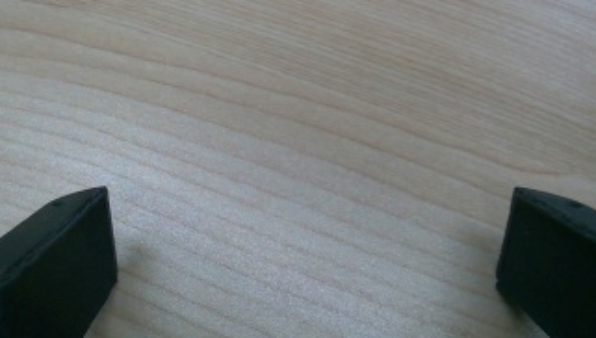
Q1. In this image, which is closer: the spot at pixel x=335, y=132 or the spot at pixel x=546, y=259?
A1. The spot at pixel x=546, y=259.

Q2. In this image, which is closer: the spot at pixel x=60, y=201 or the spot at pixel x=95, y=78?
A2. The spot at pixel x=60, y=201.

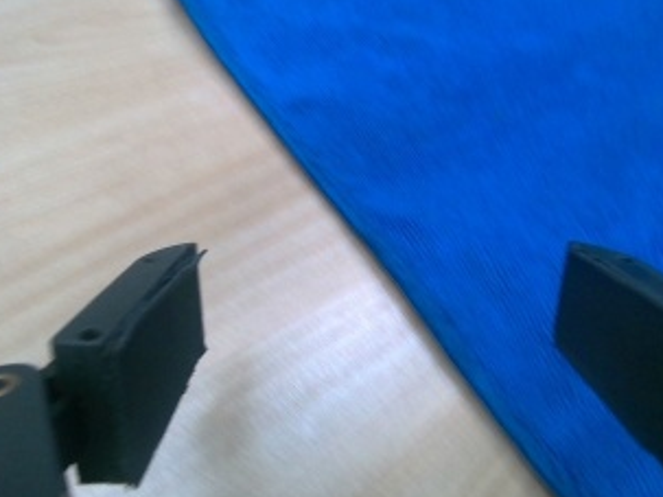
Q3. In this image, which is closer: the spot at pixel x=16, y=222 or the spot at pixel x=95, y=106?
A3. The spot at pixel x=16, y=222.

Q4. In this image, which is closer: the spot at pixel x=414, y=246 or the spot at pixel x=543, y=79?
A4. The spot at pixel x=414, y=246.

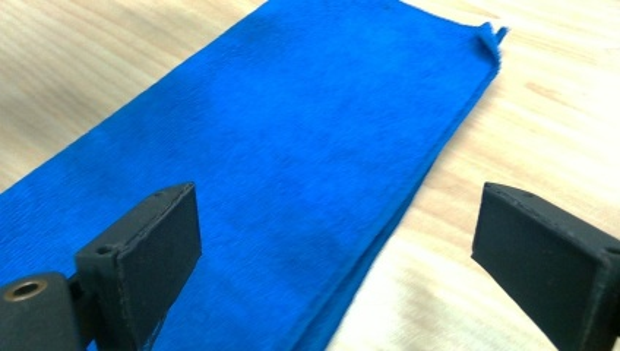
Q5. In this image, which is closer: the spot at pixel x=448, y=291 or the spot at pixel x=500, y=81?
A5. The spot at pixel x=448, y=291.

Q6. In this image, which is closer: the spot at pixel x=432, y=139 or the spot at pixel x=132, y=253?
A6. The spot at pixel x=132, y=253.

